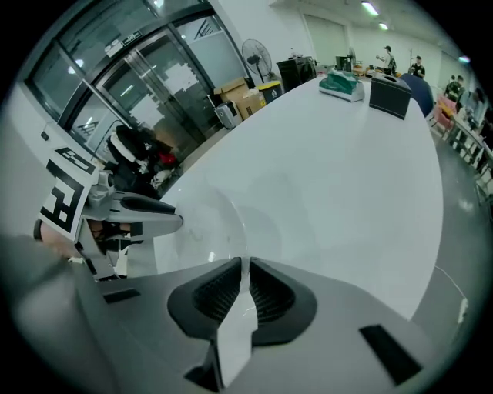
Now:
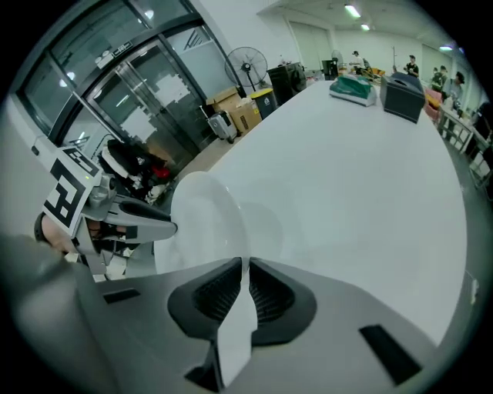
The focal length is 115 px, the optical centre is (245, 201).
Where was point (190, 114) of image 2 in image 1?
[198, 102]
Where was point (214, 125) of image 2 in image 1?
[220, 115]
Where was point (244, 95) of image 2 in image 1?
[252, 86]
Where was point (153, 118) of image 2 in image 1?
[161, 106]
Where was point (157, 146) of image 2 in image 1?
[164, 133]
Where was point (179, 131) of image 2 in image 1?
[186, 119]
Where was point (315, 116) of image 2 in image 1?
[296, 110]
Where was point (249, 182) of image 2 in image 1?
[227, 163]
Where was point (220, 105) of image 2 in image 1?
[228, 95]
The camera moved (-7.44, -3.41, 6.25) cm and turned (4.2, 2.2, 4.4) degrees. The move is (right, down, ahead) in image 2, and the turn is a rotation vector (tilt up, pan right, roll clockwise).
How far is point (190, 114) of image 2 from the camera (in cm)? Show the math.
Match in image 1: (198, 102)
Lens distortion: too large to triangulate
Depth ~ 183.6 cm
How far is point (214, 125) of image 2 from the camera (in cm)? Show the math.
Match in image 1: (220, 115)
Lens distortion: too large to triangulate
Depth ~ 175.3 cm
